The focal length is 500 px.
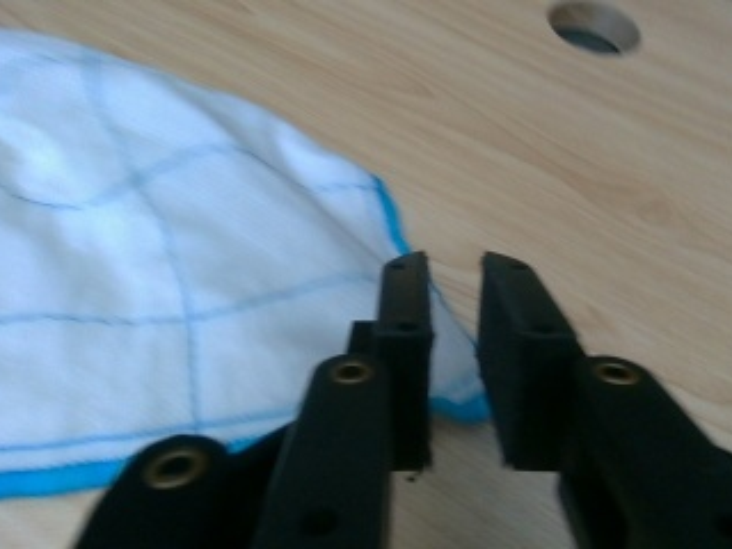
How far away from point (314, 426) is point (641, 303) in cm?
14.5

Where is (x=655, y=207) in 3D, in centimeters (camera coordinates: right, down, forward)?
(11.5, -2.7, 18.8)

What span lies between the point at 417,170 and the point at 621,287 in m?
0.086

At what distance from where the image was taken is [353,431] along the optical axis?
6.1 cm

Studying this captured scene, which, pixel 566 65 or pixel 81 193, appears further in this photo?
pixel 566 65

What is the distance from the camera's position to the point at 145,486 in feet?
0.189

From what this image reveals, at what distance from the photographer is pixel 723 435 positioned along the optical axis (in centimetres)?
14.2

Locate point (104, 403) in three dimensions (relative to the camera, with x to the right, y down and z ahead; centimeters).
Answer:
(-7.0, 3.5, 13.8)

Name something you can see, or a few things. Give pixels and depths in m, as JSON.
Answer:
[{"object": "cloth", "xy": [92, 264], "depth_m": 0.157}]

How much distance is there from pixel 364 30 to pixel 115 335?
17.7 centimetres

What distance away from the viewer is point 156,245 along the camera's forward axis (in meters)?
0.156

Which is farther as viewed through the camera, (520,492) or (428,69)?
(428,69)

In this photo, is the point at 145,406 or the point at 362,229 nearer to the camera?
the point at 145,406

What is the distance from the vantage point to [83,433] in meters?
0.135

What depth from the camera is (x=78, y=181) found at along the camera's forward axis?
166 mm

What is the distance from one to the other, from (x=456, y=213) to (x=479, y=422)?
0.079 metres

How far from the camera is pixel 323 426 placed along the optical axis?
62 millimetres

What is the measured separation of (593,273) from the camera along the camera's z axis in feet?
0.561
